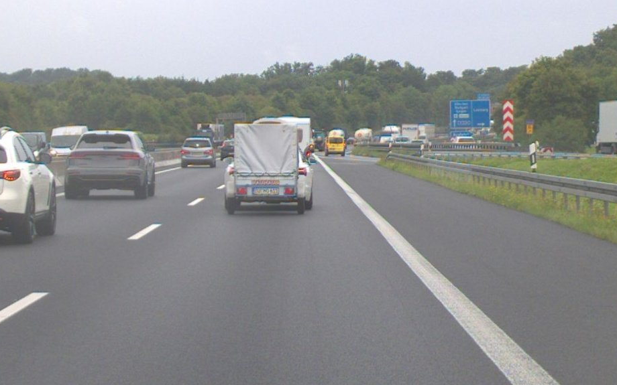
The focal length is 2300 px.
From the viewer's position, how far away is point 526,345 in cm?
1686

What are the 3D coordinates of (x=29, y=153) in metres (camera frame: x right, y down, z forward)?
(-3.84, -0.53, 31.69)

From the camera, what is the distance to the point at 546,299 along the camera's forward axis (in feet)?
70.8

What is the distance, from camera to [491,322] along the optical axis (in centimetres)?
1892

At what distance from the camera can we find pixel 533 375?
48.5ft

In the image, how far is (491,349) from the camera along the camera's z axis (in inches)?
647

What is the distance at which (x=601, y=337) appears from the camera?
1751 centimetres

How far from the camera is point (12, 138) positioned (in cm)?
3157

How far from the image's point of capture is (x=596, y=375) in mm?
14675

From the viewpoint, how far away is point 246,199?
1764 inches

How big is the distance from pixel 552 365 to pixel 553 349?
97 cm

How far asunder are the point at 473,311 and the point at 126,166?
36291mm

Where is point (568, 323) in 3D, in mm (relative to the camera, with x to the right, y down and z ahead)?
(2143, 1071, 18969)

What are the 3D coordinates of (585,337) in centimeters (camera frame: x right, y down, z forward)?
(212, 111, 1757)
